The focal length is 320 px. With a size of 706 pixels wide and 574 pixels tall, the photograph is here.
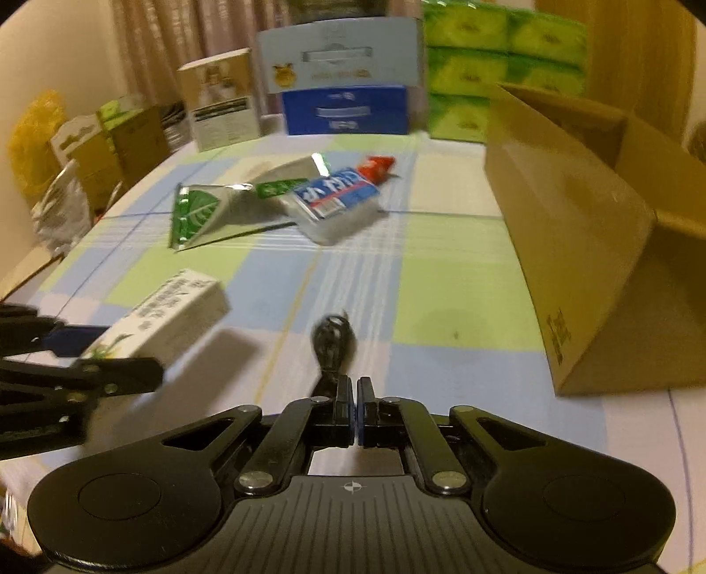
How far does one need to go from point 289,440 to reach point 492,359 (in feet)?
0.550

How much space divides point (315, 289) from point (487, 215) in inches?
7.88

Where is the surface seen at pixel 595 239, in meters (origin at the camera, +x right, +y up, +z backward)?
(0.122, 0.033, -0.130)

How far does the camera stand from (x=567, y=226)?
162 mm

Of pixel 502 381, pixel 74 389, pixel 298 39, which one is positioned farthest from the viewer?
pixel 298 39

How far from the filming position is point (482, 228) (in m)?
0.307

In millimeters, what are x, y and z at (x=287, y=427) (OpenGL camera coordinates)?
(-16, -31, -78)

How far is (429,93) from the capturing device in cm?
43.5

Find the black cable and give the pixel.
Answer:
[332, 342]

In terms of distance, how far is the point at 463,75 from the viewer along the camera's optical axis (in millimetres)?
394

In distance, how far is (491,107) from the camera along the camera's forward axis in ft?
1.040

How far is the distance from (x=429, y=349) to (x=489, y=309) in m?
0.061

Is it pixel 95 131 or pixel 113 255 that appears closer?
pixel 113 255

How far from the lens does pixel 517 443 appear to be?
7.0cm

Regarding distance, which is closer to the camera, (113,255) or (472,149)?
(113,255)

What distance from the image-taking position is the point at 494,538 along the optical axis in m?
0.040

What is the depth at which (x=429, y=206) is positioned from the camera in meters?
0.339

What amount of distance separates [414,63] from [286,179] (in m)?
0.310
